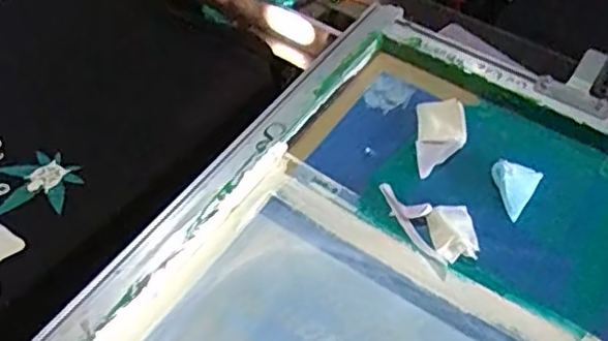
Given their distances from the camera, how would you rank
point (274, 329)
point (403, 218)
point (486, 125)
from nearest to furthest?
point (274, 329), point (403, 218), point (486, 125)

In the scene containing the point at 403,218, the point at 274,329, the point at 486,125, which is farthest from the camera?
the point at 486,125

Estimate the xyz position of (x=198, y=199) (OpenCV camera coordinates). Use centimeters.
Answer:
(-10.3, 2.9, 63.0)

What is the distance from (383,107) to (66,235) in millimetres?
373

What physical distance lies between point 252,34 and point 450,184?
431mm

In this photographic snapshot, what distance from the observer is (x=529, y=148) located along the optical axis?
0.703 meters

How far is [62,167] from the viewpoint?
72.5 centimetres

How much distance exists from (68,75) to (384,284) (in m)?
0.727

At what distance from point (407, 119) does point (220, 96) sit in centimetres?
36.2

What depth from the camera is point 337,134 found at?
72.9 centimetres

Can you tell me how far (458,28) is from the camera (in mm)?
934

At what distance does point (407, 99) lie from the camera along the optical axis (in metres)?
0.757

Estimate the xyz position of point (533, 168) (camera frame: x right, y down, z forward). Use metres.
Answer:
(0.244, -0.002, 0.687)

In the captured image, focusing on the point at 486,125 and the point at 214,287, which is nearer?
the point at 214,287

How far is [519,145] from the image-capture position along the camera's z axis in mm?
706

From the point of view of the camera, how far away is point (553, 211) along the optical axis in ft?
2.157

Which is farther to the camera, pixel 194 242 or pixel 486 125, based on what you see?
pixel 486 125

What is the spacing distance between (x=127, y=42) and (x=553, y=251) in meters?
0.767

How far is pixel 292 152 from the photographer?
70.8 cm

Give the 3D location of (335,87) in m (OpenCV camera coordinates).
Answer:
(0.037, -0.098, 0.762)

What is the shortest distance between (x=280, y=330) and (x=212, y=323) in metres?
0.061

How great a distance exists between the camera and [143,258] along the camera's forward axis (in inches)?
23.23

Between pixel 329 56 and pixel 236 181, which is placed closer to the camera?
pixel 236 181
